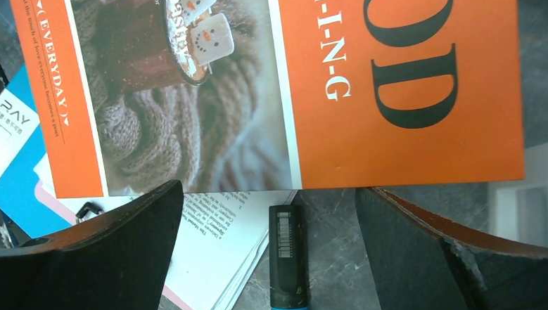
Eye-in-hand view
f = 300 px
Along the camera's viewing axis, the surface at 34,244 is 73 mm out.
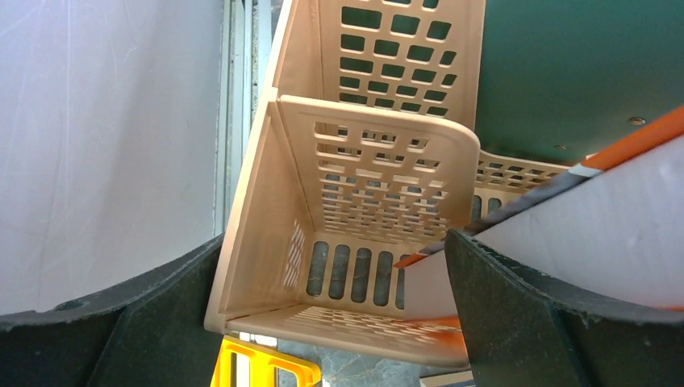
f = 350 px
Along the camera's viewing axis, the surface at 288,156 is 164 mm out.
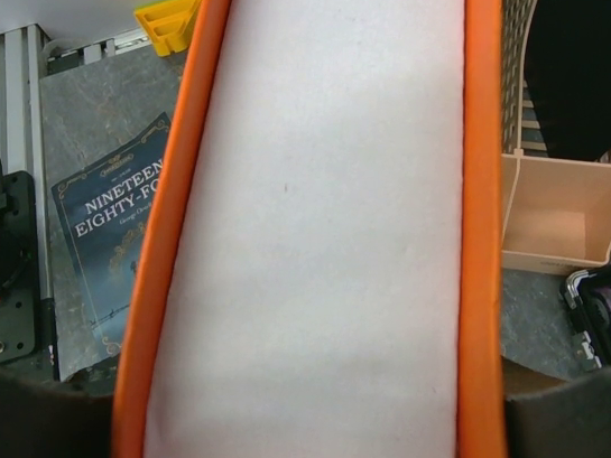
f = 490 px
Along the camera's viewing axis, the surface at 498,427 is 64 mm out.
